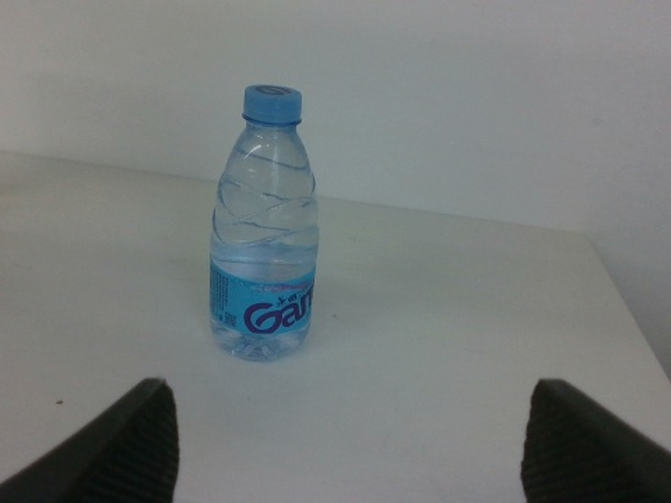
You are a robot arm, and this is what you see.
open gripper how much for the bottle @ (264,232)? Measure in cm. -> 6.2
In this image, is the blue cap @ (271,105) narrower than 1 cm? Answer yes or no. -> No.
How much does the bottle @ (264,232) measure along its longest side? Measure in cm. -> 17.0
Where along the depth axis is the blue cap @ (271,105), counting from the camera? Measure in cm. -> 34.6
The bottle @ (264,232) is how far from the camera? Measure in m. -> 0.365
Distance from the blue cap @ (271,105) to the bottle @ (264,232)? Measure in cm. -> 7.2
